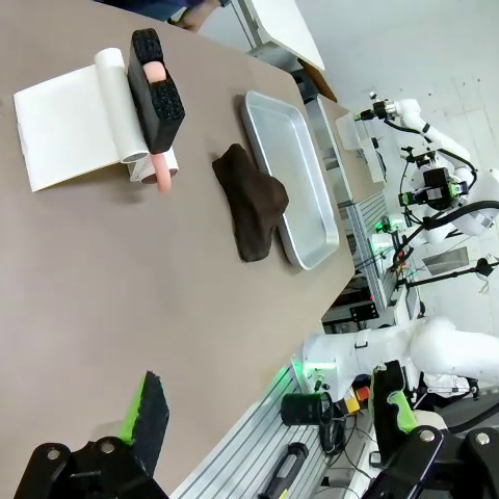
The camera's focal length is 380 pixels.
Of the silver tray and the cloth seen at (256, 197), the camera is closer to the cloth.
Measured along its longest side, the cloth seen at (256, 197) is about six inches.
